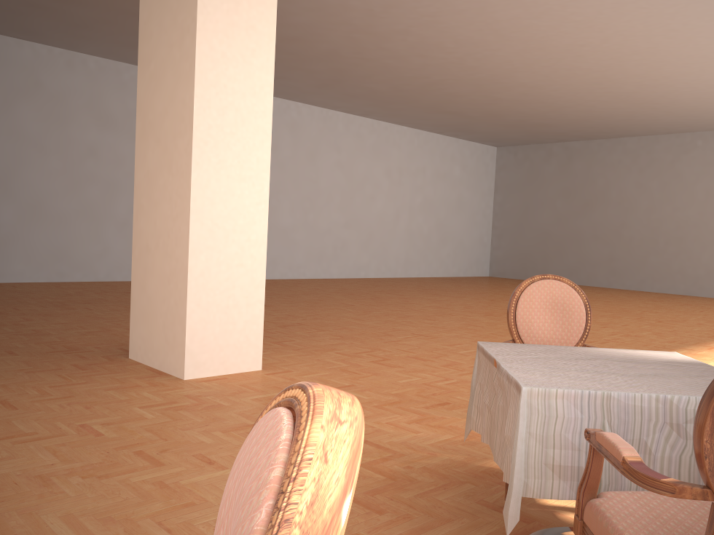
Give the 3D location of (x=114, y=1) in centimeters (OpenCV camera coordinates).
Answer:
(-322, -352, 858)

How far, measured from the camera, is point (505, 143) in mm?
19026

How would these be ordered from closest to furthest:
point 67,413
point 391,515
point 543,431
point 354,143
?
point 543,431
point 391,515
point 67,413
point 354,143

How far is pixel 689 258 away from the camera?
15.9 meters

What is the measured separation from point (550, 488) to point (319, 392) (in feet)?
4.67

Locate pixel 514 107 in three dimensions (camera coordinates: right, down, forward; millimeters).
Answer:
(3389, -3460, 13982)

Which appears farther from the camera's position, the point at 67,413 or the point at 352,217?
the point at 352,217

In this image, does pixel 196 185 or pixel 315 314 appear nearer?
pixel 196 185

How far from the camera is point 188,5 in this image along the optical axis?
4.47 meters

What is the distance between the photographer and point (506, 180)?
19696 millimetres

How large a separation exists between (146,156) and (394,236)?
12.4 metres

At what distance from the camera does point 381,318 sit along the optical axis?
8468mm

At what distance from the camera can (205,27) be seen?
4436mm

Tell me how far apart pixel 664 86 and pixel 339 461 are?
42.3 ft

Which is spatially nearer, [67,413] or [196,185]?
[67,413]

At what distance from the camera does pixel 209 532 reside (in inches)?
89.2

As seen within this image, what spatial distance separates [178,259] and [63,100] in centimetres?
805

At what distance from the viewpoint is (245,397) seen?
13.5 ft

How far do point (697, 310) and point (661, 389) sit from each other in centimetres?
1152

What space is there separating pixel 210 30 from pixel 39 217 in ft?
25.9

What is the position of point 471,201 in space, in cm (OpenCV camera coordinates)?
(342, -195, 1927)

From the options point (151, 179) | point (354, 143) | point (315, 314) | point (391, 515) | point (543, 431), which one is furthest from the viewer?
point (354, 143)

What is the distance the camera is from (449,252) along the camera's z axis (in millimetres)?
18725
